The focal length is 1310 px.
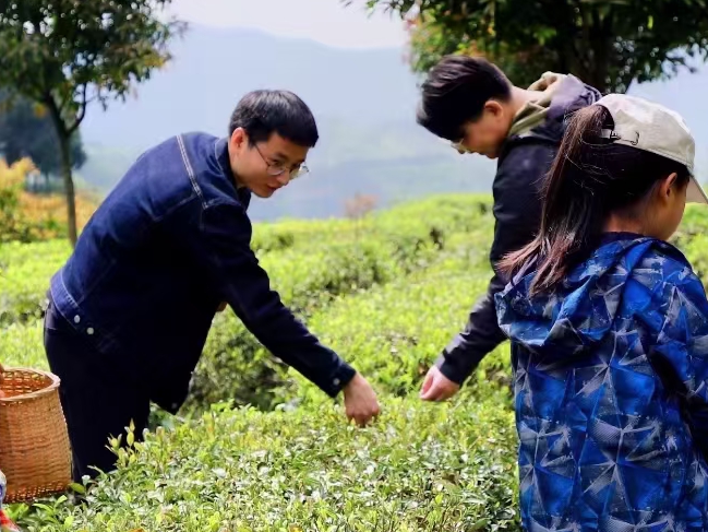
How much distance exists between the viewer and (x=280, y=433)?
4166 mm

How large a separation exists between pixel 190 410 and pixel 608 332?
14.5 feet

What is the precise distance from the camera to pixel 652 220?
251cm

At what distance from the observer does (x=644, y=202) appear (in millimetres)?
2500

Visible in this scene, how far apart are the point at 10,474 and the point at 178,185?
39.1 inches

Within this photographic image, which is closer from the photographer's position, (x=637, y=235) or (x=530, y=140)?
(x=637, y=235)

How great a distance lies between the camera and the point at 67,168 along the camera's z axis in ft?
44.4

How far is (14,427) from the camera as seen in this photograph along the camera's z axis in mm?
3639

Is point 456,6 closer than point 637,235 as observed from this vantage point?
No

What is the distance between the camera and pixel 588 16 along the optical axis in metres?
9.05

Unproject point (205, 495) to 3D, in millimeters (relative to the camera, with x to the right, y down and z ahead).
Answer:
(-389, 604, 3484)

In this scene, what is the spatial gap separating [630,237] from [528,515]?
0.58 meters

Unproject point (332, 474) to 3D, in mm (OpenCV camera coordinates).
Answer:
(-58, 569, 3593)

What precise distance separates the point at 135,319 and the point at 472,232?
30.7 ft

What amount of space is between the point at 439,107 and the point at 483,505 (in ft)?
3.82

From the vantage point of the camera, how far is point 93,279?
4260 mm

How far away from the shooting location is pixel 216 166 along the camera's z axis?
4068 mm

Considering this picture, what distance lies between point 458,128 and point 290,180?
575 millimetres

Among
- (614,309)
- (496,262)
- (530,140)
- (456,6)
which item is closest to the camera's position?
(614,309)

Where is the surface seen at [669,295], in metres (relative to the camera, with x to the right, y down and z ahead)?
(0.58, 0.05, 2.40)

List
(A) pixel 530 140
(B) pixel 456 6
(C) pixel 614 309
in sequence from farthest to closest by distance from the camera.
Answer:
1. (B) pixel 456 6
2. (A) pixel 530 140
3. (C) pixel 614 309

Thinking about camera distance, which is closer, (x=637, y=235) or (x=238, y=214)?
(x=637, y=235)

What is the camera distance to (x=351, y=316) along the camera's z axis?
6.90 metres
